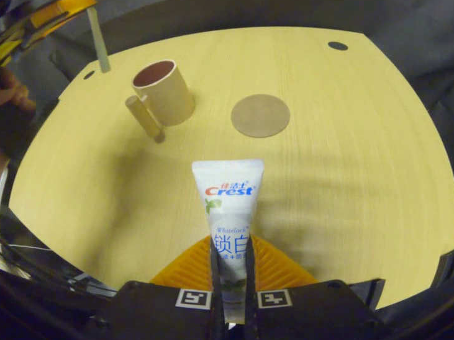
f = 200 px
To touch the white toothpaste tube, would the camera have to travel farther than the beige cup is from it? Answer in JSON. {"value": "no"}
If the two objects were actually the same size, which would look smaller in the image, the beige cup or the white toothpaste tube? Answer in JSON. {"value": "the beige cup"}
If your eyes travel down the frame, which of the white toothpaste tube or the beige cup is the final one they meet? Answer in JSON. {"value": "the white toothpaste tube"}
